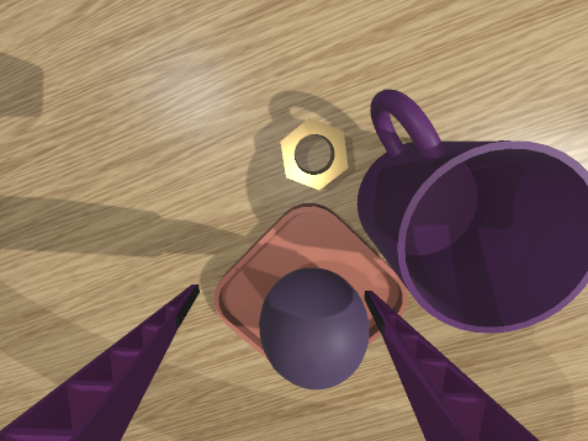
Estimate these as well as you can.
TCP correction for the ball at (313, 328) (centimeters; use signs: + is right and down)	+1.6, +1.0
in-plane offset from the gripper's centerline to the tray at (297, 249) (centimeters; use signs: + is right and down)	+1.0, -0.6
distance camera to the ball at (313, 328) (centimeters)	13.8
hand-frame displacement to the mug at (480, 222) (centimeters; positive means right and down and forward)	+12.9, -3.1, +3.2
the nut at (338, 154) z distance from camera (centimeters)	16.6
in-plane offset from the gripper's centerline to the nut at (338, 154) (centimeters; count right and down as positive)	+3.4, -7.5
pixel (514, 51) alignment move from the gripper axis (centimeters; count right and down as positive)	+14.5, -13.8
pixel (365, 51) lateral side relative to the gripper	right
